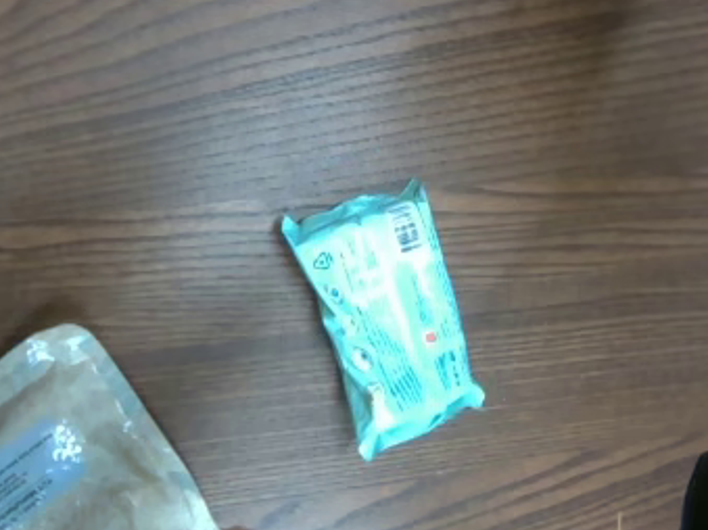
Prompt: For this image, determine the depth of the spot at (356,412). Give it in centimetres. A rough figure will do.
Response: 35 centimetres

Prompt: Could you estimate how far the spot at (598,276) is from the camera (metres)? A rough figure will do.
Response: 0.41 metres

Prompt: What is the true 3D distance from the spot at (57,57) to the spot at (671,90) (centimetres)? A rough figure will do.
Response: 35 centimetres

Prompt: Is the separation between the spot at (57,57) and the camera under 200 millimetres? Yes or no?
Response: no

